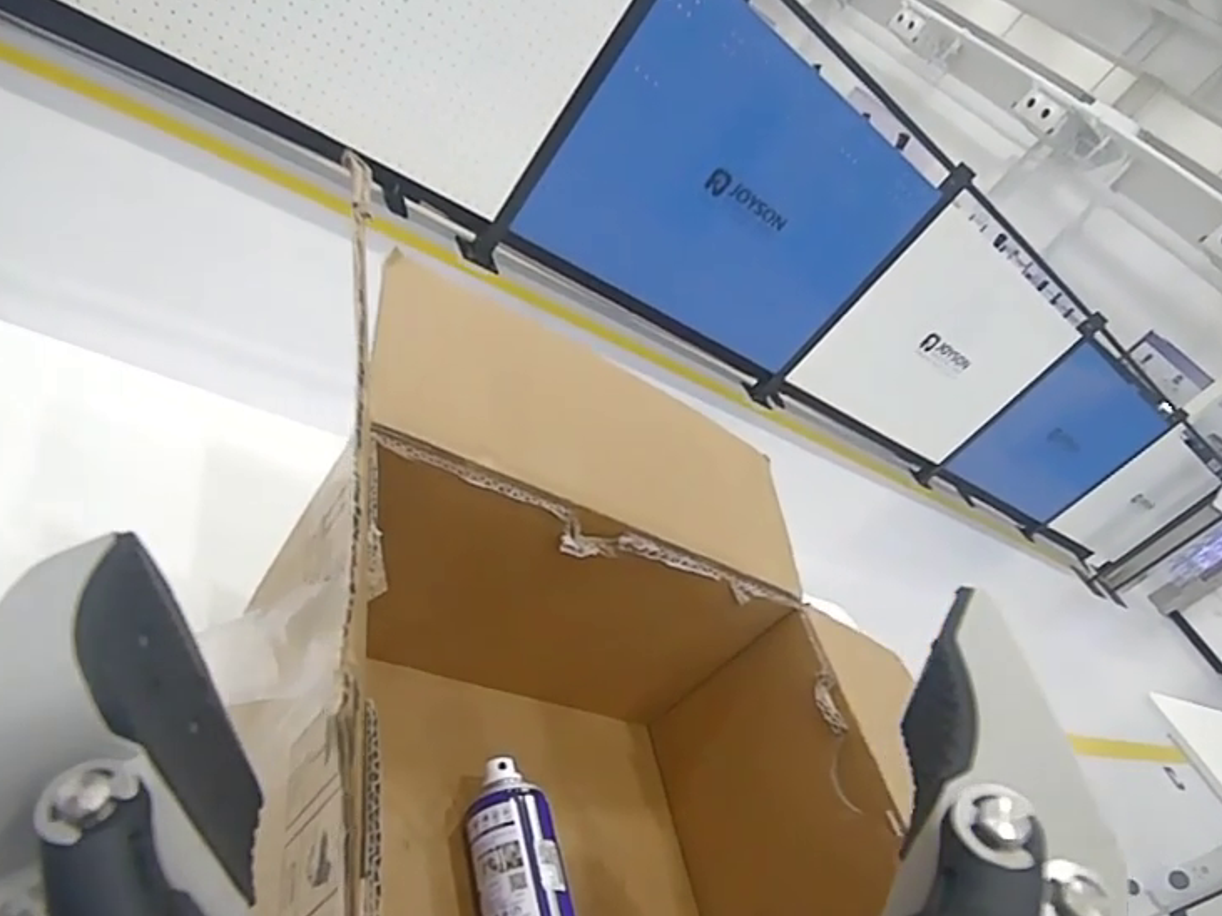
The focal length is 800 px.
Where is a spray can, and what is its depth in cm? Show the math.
Pixel: (525, 861)
Endpoints: (472, 876), (561, 858)
Size in pixels = √((561 - 472)² + (876 - 858)²) = 91 px
True size ≈ 4.4 cm
Distance from the camera = focal length · true size / size in pixels = 800 · 4.4 / 91 = 38.7 cm
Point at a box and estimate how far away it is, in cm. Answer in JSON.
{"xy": [539, 422], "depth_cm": 42.6}
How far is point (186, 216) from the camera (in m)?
1.85
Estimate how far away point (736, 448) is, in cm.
54.8
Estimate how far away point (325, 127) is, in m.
2.26
